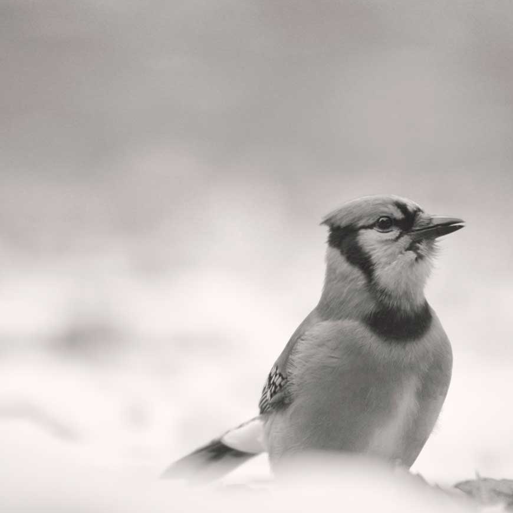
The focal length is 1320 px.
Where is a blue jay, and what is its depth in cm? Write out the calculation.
Position in the image: (353, 351)
Opposite edges: (275, 468), (431, 216)
Span in pixels = √((431 − 275)² + (468 − 216)²) = 296 px
Actual span ≈ 12.8 cm
Distance = focal length × actual span / span in pixels = 1320 × 12.8 / 296 = 57.1 cm
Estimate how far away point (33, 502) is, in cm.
37.9
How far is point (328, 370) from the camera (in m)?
0.565
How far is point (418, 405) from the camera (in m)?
0.565
